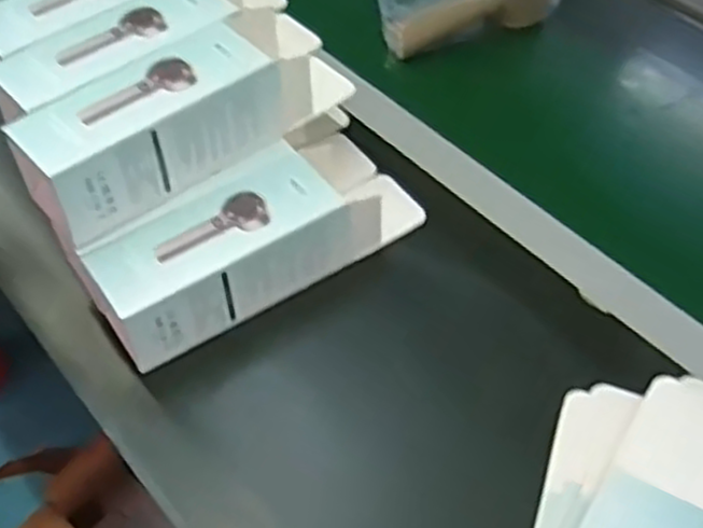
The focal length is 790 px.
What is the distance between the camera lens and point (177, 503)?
448 mm

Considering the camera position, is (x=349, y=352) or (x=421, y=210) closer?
(x=349, y=352)

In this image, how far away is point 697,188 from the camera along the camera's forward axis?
0.695 metres

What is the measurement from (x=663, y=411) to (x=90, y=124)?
1.217 ft

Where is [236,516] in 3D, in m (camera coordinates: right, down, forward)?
(-0.069, 0.150, 0.455)

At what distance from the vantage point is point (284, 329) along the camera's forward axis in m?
0.522

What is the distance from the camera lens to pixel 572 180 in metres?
0.759

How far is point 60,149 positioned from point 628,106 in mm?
502

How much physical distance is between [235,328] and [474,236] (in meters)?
0.187

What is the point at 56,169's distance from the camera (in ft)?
1.461

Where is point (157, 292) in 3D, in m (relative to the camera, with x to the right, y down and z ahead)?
(-0.116, 0.017, 0.465)

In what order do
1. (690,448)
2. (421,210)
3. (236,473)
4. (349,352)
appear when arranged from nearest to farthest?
(690,448) < (236,473) < (349,352) < (421,210)

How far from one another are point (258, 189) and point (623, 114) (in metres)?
0.380

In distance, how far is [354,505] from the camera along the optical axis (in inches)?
18.20

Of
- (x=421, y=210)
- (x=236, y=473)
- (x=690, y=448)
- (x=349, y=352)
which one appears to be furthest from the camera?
(x=421, y=210)

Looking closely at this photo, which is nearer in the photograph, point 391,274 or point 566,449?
point 566,449

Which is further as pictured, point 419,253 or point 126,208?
point 419,253

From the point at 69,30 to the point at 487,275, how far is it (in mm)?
326

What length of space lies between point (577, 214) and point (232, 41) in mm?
387

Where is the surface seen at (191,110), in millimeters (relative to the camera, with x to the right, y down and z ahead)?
(-99, -93, 489)

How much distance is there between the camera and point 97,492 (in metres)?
1.096

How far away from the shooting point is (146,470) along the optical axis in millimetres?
456

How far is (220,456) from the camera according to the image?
0.472 meters
